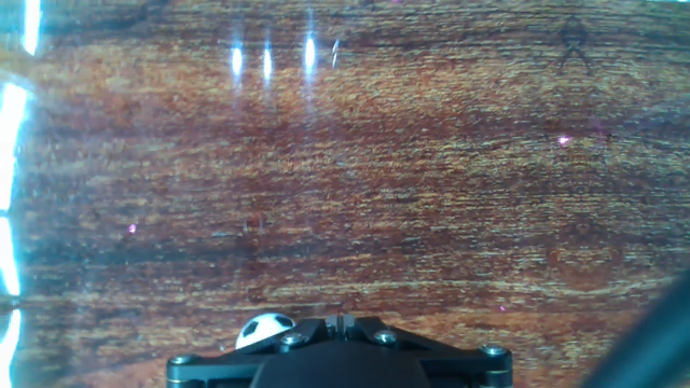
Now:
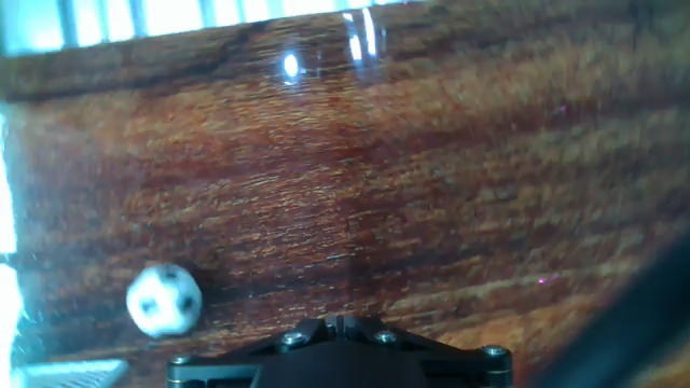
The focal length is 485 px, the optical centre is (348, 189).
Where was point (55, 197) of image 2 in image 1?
out of view
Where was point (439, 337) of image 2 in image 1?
hidden
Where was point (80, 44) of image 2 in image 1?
out of view
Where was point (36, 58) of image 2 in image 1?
out of view
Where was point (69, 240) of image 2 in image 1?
out of view
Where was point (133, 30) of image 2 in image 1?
out of view
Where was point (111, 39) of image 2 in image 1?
out of view
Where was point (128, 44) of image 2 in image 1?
out of view
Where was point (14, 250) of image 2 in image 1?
out of view
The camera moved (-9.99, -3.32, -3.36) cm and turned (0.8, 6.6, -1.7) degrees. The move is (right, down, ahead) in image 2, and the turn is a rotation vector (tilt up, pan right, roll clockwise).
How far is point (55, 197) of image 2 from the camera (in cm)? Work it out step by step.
Match in image 1: out of view, so can't triangulate
Estimated depth ≈ 27.3 cm
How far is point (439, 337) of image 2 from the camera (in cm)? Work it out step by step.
Match in image 1: hidden, so can't triangulate
Estimated depth ≈ 31.2 cm
